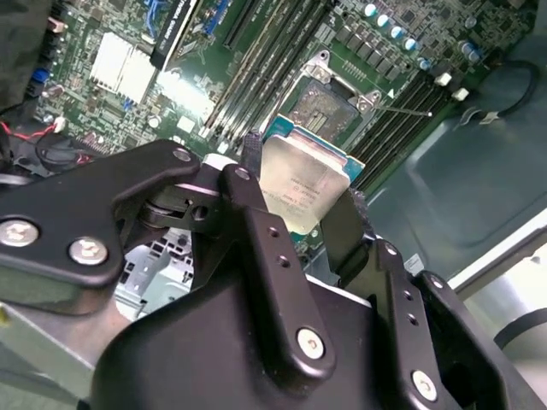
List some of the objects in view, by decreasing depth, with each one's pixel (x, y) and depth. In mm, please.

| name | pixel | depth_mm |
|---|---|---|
| black cable | [43, 145] | 314 |
| black memory slot | [223, 113] | 295 |
| metal CPU socket | [318, 108] | 291 |
| black memory slot | [270, 85] | 282 |
| green motherboard | [237, 65] | 277 |
| black memory slot | [234, 37] | 260 |
| black cable | [534, 72] | 230 |

